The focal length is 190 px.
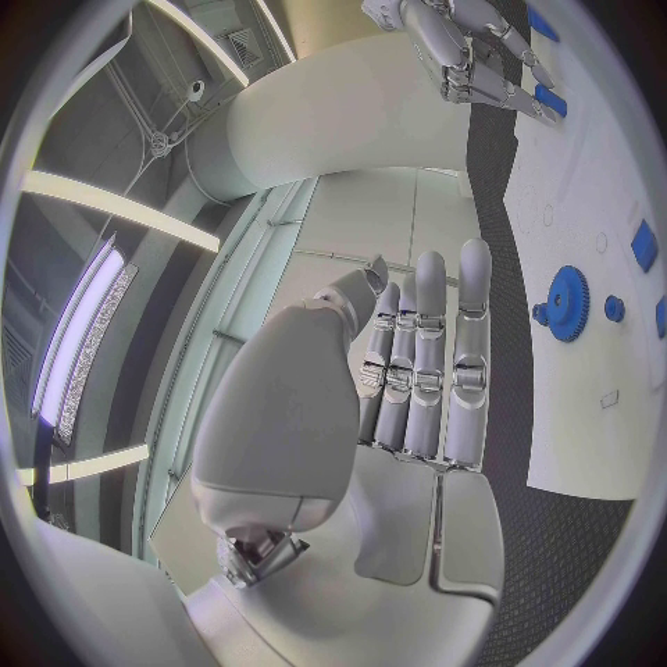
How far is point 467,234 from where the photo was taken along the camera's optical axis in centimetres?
113.8

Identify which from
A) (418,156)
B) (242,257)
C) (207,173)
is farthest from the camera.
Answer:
(242,257)

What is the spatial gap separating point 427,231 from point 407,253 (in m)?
0.241

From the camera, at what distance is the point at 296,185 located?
82.93 inches

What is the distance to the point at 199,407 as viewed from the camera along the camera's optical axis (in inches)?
62.30

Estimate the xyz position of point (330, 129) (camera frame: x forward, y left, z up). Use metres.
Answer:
(0.927, 0.044, 1.037)

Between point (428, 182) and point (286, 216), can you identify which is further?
point (286, 216)

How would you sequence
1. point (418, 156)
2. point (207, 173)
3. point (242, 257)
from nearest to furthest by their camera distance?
point (418, 156)
point (207, 173)
point (242, 257)

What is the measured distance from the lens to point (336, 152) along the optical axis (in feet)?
3.456

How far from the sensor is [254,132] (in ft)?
3.276

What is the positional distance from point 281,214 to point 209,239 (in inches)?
42.20

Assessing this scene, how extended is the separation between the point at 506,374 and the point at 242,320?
1.993 metres

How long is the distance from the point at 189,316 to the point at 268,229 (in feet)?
3.915

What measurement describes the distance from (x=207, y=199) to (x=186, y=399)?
5.611 feet

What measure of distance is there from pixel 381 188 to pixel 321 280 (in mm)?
878

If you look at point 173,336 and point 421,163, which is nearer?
point 421,163

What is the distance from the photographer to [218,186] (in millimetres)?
1464

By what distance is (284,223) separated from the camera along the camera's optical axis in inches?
78.92

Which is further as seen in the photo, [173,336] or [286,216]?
[286,216]

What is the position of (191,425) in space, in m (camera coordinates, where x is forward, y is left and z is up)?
(1.511, 1.486, -0.739)

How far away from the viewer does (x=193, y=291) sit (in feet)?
4.970

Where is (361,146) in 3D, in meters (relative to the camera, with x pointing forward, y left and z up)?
(0.973, -0.159, 0.962)

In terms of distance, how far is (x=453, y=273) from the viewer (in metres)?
1.070
